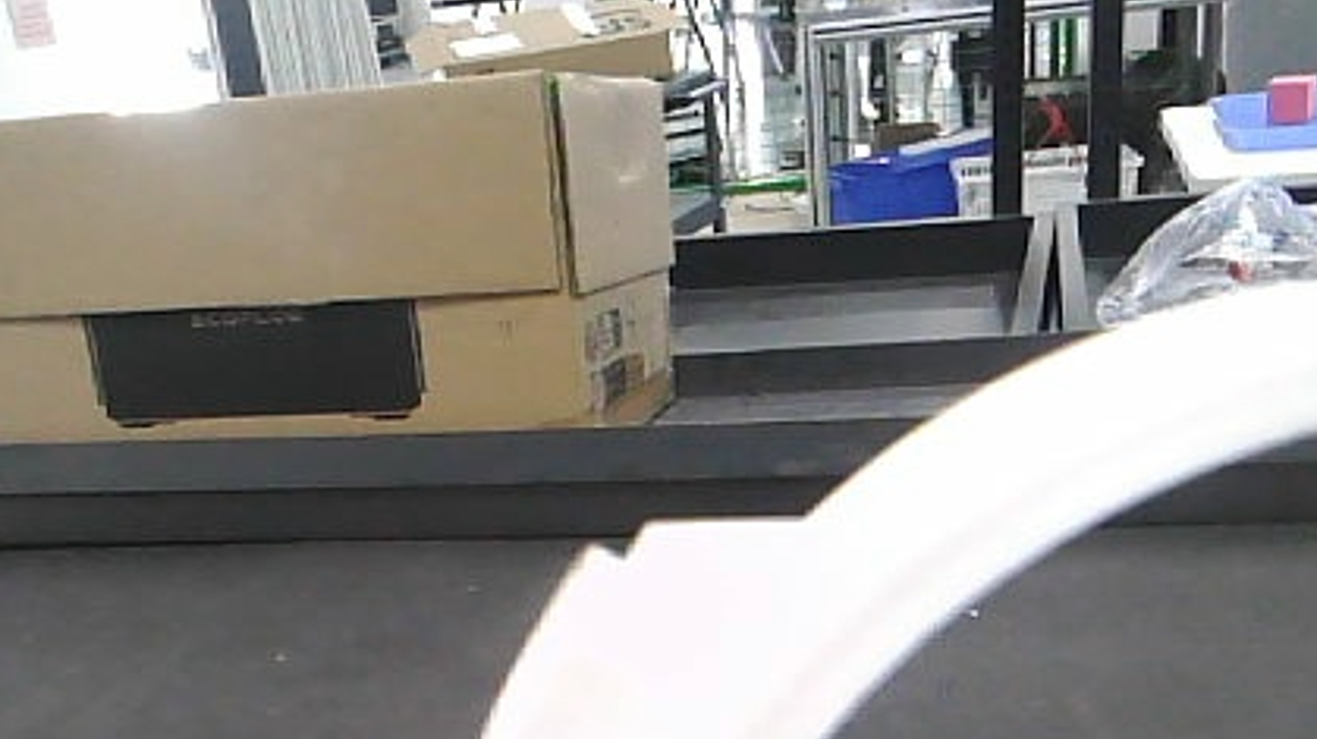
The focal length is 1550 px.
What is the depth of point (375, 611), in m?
0.964
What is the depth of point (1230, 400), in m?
0.092
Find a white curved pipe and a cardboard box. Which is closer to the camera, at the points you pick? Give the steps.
White curved pipe: pixel (693, 665), depth ~ 9.2 cm
Cardboard box: pixel (391, 256), depth ~ 99.7 cm
Comparison: 9.2 < 99.7
Closer: white curved pipe
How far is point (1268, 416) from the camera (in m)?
0.092
